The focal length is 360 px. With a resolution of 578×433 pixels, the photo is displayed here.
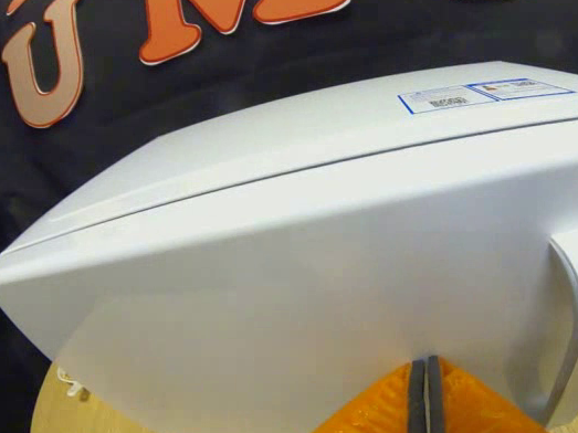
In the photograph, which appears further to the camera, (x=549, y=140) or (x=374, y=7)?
(x=374, y=7)

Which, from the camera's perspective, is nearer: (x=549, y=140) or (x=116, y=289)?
(x=549, y=140)

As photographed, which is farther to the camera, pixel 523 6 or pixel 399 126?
pixel 523 6

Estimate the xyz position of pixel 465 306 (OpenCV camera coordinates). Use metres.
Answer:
(0.061, 0.038, 0.111)

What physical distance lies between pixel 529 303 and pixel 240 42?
576mm

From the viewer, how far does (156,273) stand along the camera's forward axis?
0.120 meters

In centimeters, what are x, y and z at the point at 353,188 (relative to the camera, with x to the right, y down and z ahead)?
(1.8, -0.9, 9.9)

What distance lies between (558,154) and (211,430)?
26.1 centimetres

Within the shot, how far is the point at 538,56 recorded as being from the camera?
450 millimetres

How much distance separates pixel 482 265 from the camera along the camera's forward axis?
102 mm

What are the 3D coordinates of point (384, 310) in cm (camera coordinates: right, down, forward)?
(3.1, 3.8, 11.5)

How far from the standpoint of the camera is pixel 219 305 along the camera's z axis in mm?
123

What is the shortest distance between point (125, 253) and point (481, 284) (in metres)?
0.127

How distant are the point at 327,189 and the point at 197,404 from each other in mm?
164

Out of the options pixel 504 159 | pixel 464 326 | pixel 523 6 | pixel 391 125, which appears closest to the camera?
pixel 504 159

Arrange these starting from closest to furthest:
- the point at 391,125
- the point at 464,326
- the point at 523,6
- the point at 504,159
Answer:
the point at 504,159 < the point at 464,326 < the point at 391,125 < the point at 523,6

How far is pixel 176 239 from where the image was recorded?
11.3 centimetres

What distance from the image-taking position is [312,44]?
0.509 metres

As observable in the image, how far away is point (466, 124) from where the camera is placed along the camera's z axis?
0.376ft

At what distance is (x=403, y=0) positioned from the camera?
0.446 meters

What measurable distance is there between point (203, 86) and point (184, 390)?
1.767 feet

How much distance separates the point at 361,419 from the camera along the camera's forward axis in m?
0.097
